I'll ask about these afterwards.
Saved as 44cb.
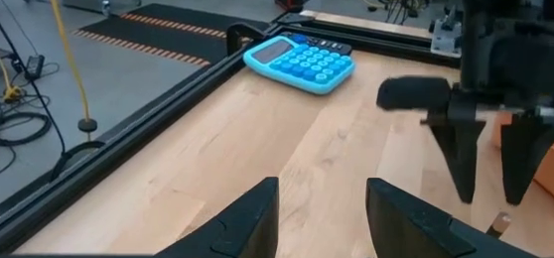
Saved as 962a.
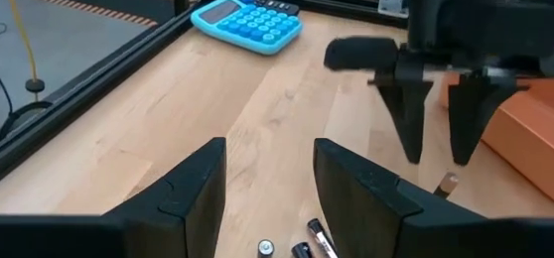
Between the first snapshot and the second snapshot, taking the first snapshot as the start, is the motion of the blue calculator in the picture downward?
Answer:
no
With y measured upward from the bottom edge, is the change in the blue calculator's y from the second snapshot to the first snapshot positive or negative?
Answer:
negative
